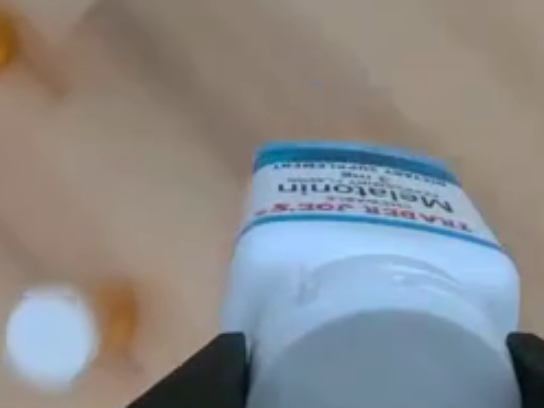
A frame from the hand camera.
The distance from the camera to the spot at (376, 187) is thirteen centimetres.
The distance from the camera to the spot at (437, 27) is thirty-seven centimetres.
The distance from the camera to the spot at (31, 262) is forty-two centimetres.
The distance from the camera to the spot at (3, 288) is forty-two centimetres.
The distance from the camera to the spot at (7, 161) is forty-two centimetres.
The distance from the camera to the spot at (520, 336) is ten centimetres.
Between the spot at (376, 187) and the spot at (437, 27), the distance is twenty-six centimetres.
